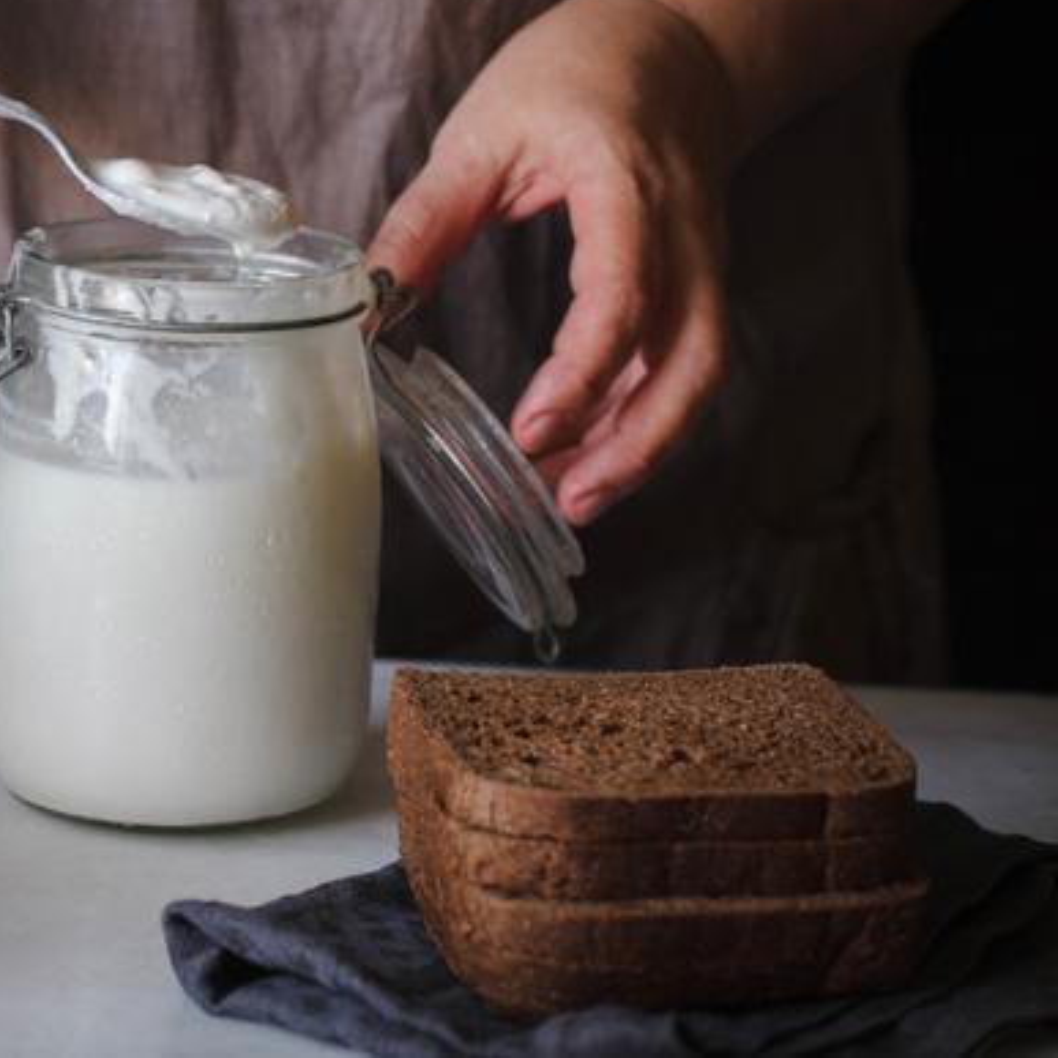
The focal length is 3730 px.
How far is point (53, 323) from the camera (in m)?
0.949
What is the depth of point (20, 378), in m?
0.965
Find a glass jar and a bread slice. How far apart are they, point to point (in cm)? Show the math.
Glass jar: at (192, 515), depth ≈ 93.6 cm
Bread slice: at (646, 753), depth ≈ 88.3 cm
Gap in the image plane ≈ 12.0 cm
Depth gap = 93.6 - 88.3 = 5.3 cm
Distance = sqrt(gap in the image plane^2 + depth gap^2) = sqrt(12.0^2 + 5.3^2) = 13.1 cm
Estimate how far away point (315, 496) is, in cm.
95.0
